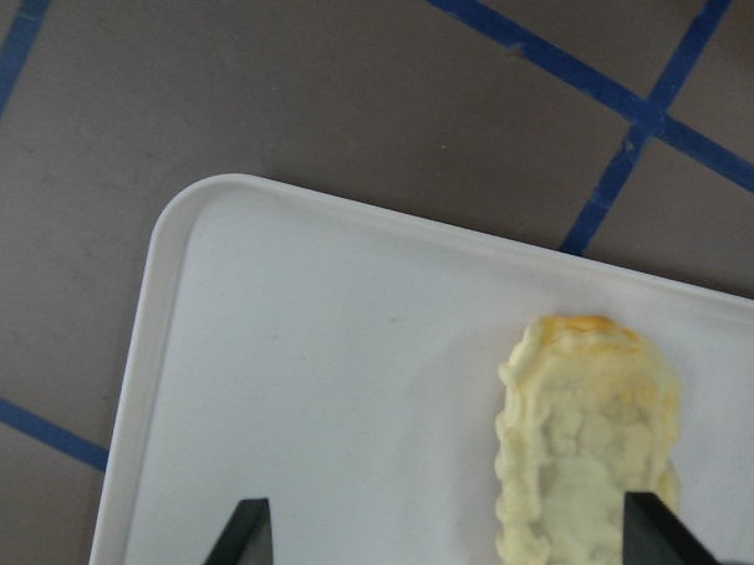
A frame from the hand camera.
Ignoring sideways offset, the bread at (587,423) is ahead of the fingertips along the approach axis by 5.5 cm.
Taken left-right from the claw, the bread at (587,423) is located 5.7 cm to the right.
